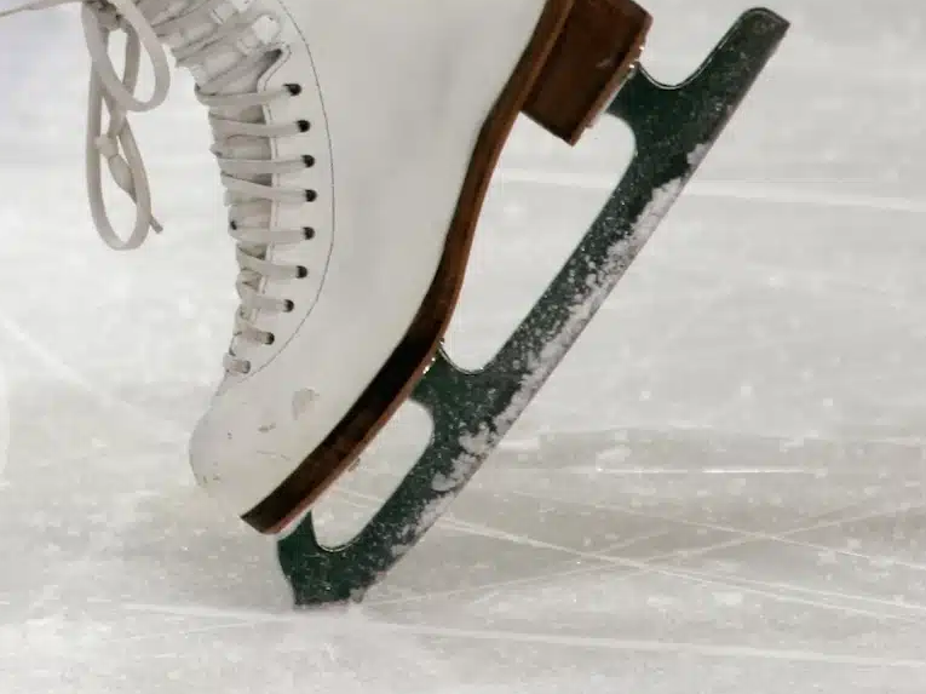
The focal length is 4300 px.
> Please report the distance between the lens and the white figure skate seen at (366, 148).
1.44 meters
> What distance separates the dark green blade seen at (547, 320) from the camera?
1.45 meters
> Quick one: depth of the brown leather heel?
1.45 meters
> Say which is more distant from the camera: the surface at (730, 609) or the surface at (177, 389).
the surface at (177, 389)
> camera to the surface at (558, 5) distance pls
1.44 meters
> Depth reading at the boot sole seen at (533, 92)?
1.45 meters
